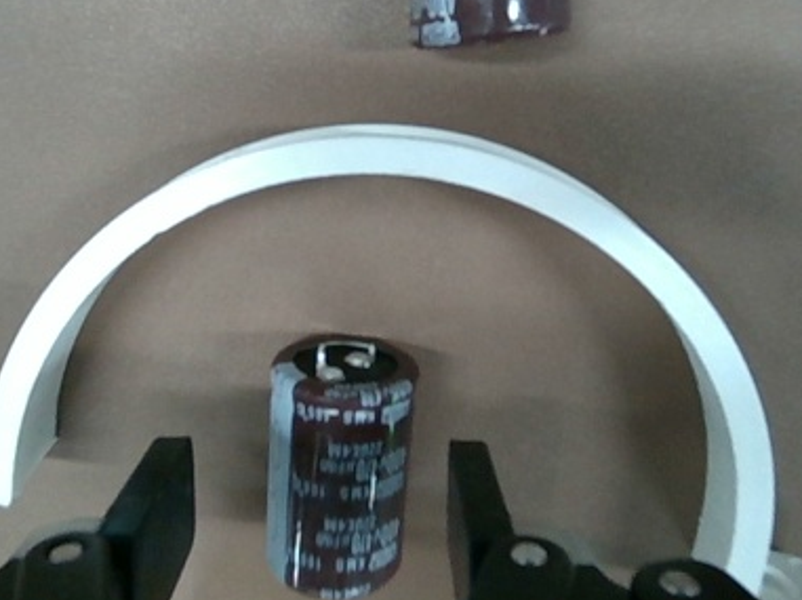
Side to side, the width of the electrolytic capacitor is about 28 millimeters.
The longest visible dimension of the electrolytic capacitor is 53 millimeters.
